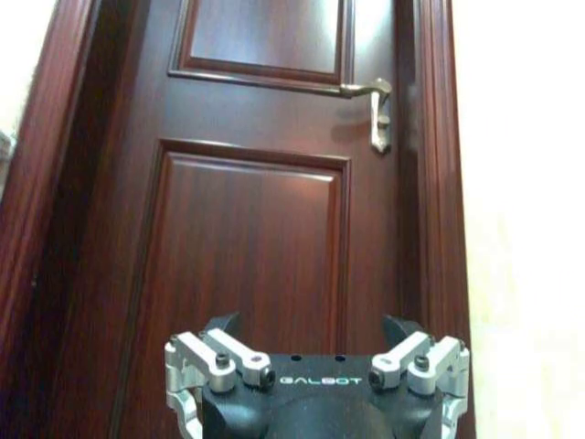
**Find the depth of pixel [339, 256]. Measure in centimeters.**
63.8

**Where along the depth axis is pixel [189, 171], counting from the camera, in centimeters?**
66.4

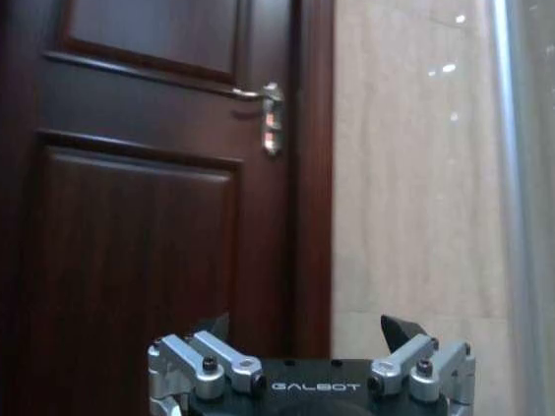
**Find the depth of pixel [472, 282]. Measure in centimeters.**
76.2

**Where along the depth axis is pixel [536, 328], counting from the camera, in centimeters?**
73.0

